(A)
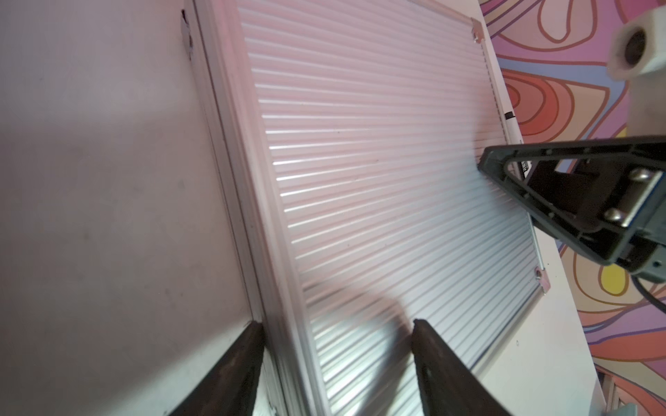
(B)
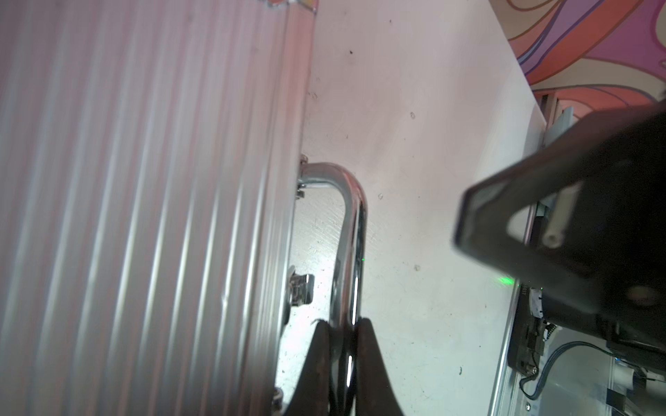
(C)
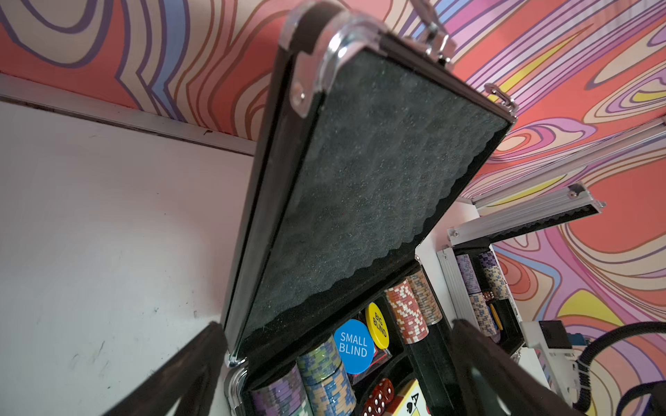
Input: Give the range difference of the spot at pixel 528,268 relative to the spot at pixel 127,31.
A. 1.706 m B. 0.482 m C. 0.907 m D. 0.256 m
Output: B
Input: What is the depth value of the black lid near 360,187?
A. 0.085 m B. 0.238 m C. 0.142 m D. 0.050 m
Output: C
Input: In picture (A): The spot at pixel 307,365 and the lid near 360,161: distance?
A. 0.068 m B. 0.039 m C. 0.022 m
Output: A
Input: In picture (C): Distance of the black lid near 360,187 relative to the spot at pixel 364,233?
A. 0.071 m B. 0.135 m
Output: A
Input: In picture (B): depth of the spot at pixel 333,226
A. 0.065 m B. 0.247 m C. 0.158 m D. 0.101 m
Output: C
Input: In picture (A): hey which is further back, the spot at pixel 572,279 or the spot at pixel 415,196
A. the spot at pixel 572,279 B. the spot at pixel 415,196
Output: A
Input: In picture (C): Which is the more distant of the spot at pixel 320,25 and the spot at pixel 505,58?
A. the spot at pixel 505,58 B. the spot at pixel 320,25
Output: A
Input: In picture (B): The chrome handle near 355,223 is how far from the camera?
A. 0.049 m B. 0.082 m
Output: B
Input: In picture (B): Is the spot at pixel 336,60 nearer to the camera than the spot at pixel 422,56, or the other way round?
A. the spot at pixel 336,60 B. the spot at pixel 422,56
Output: A
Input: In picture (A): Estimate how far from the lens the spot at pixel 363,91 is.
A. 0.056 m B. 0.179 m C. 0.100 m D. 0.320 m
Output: C
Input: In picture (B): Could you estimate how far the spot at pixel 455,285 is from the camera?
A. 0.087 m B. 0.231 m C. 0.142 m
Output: B
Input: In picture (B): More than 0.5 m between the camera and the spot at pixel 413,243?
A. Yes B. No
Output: B
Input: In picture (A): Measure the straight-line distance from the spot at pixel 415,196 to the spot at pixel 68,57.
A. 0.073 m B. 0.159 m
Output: B
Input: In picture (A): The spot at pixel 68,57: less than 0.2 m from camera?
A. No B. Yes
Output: B
